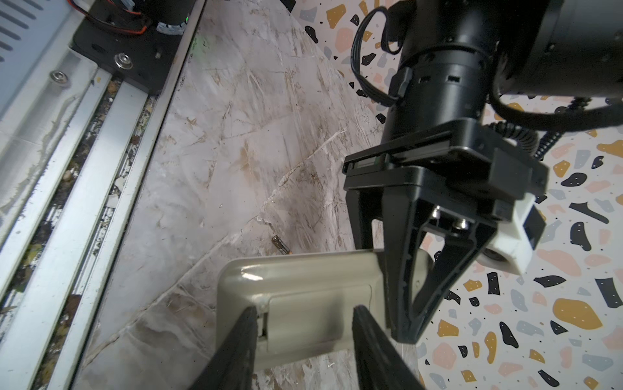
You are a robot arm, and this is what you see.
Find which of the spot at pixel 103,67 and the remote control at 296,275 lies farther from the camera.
spot at pixel 103,67

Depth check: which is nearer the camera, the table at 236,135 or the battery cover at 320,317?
battery cover

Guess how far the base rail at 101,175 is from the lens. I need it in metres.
0.192

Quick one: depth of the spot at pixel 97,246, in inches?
7.1

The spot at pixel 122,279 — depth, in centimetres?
18.7

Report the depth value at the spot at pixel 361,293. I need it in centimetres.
11.6

